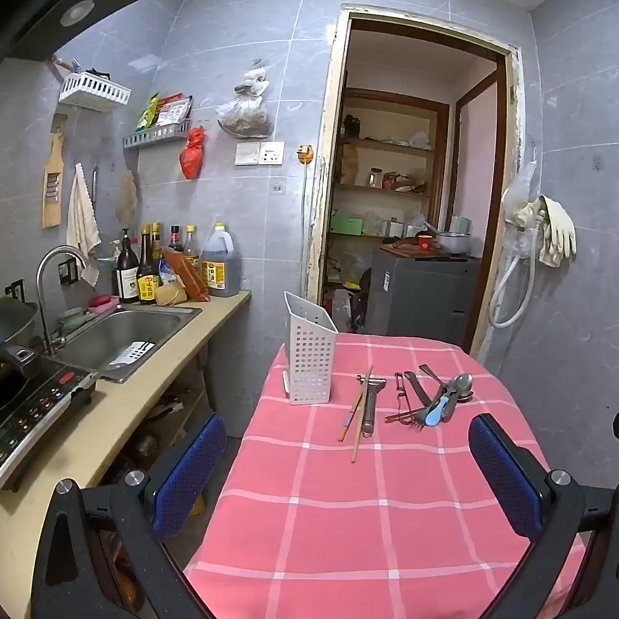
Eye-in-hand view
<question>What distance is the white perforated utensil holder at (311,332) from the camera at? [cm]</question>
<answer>43.9 centimetres, roughly.</answer>
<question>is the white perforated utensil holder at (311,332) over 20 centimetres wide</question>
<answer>no</answer>
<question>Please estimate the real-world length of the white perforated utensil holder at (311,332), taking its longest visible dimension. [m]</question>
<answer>close to 0.183 metres</answer>
